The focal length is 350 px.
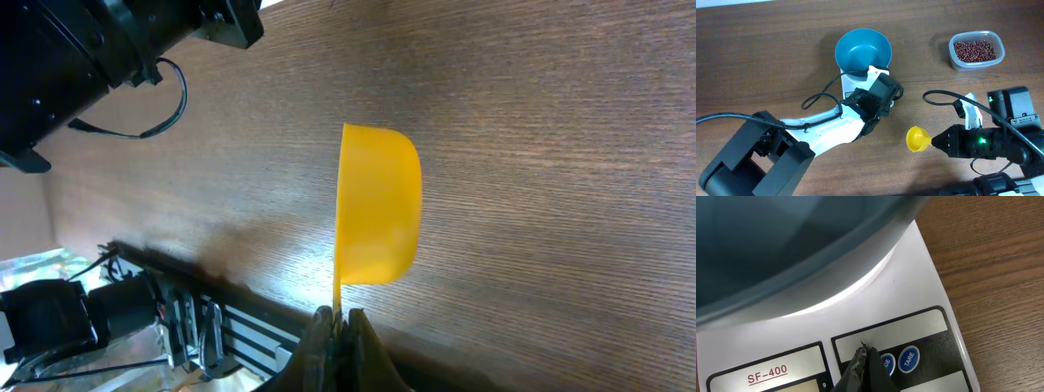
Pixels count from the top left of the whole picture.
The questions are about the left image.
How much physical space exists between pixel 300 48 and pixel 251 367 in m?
0.296

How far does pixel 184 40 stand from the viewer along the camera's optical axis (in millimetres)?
350

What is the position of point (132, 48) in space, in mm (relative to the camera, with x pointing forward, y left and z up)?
(156, 94, 65)

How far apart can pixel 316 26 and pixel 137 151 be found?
336 mm

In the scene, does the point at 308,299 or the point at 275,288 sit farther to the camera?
the point at 275,288

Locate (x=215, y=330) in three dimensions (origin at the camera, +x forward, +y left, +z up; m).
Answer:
(0.358, 0.132, -0.138)

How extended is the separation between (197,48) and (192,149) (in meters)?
0.103

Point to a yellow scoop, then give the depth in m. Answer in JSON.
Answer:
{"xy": [374, 207], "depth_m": 0.100}

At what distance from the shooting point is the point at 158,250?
47.4 centimetres

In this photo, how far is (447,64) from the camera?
0.197 metres

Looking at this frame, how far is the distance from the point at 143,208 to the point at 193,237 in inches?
4.96

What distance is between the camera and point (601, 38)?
0.154 metres

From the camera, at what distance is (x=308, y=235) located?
11.41 inches

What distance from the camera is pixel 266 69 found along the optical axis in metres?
0.286

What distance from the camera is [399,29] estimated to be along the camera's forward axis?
211mm

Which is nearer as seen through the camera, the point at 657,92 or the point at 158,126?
the point at 657,92

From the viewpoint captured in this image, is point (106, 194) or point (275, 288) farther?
point (106, 194)

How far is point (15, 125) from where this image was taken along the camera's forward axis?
0.132 metres
